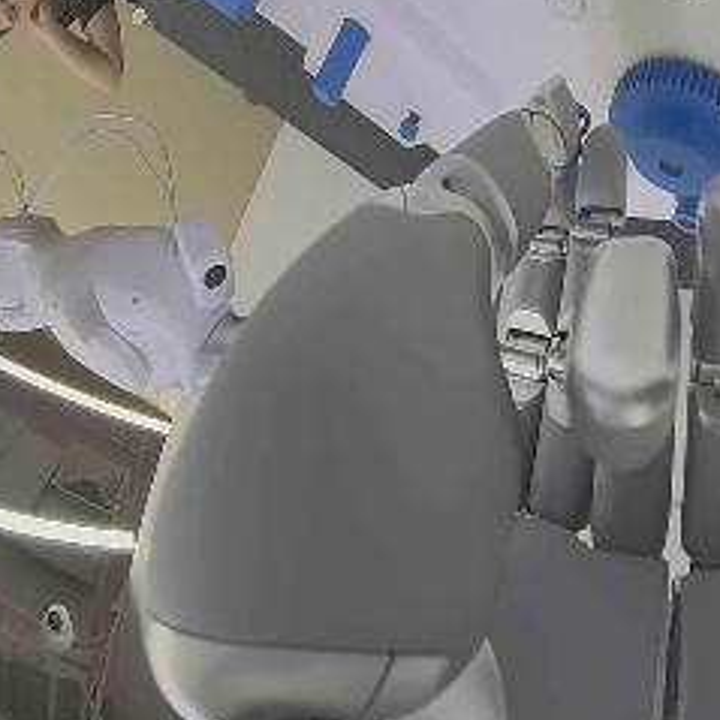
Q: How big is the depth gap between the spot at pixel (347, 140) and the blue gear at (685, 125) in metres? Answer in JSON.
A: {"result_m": 0.420}
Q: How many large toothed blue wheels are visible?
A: There is one large toothed blue wheel visible.
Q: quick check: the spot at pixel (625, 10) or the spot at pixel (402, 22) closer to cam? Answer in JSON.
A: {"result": "spot at pixel (625, 10)"}
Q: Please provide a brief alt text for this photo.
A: Grey robotic hand seen up close
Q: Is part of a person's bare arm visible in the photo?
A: Yes, part of a bare arm is visible.
